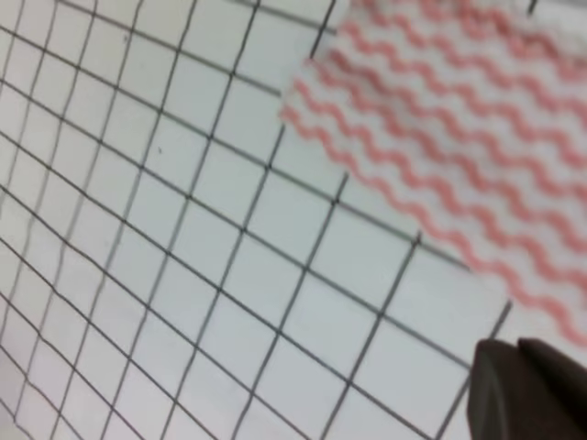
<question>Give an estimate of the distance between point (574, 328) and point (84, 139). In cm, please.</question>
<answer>Roughly 32.9 cm.</answer>
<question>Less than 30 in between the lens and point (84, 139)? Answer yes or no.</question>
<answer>Yes.</answer>
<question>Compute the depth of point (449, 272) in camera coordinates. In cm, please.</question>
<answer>Roughly 26.2 cm.</answer>
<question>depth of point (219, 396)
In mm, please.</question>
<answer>Roughly 339 mm.</answer>
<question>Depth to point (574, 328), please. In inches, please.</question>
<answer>Roughly 9.2 in.</answer>
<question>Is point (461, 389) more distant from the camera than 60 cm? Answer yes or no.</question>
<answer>No.</answer>
